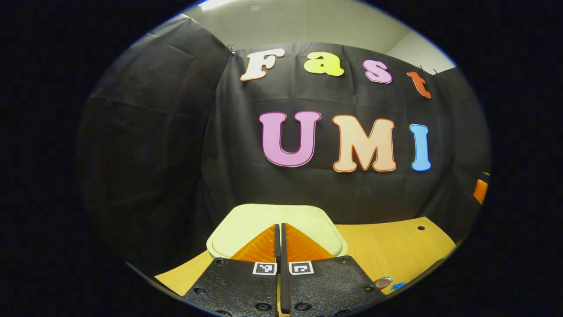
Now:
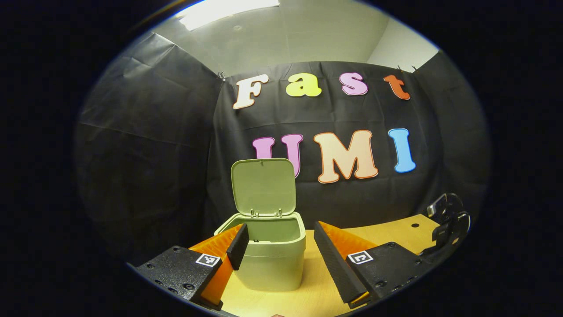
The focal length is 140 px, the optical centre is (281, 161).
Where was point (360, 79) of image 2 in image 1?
[385, 68]
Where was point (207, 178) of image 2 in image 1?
[202, 157]
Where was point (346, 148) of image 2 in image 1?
[367, 135]
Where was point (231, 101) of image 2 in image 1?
[239, 72]
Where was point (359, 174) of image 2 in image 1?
[377, 166]
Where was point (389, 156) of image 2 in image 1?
[408, 151]
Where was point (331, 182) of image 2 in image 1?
[347, 171]
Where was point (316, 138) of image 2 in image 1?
[335, 119]
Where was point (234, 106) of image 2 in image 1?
[242, 78]
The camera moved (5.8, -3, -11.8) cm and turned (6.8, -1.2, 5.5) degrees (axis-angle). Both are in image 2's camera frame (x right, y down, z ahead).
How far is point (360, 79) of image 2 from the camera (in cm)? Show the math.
Match in image 1: (385, 68)
Lens distortion: too large to triangulate
Estimated depth ≈ 66.9 cm
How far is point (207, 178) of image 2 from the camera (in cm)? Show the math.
Match in image 1: (202, 157)
Lens distortion: too large to triangulate
Estimated depth ≈ 84.9 cm
